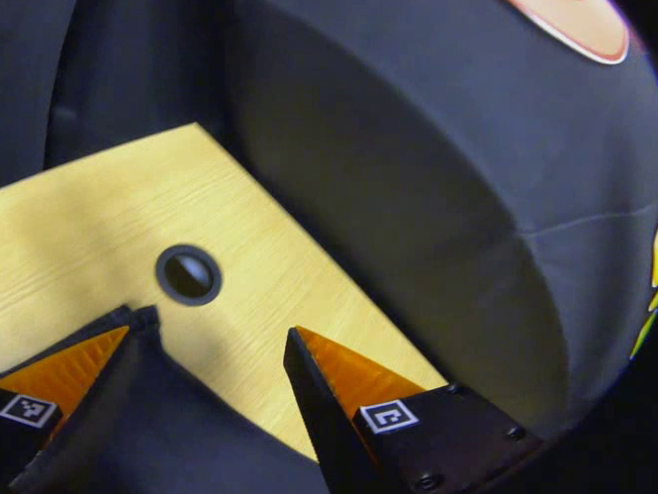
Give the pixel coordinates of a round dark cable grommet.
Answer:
(187, 274)

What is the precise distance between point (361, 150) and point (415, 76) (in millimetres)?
82

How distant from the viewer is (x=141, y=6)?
0.716 feet

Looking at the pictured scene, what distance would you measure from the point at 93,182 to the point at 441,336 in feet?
1.316

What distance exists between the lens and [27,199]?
15.2 cm

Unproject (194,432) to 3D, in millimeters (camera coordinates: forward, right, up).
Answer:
(173, -77, -151)

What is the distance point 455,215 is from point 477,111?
91mm

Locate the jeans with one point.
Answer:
[184,442]

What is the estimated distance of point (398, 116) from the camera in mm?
206

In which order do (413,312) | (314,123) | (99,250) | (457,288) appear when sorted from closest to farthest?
(99,250), (314,123), (457,288), (413,312)

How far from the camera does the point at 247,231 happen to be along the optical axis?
29.8 centimetres

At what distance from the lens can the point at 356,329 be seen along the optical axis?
332mm

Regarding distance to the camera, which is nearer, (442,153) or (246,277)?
(442,153)

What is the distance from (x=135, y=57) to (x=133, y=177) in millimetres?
220

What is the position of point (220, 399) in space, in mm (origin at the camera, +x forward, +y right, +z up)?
(198, -68, -129)

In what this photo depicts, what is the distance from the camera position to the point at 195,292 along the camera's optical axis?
0.745 feet

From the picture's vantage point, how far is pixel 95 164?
21.0cm

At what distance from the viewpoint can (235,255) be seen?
274mm

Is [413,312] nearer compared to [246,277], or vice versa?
[246,277]
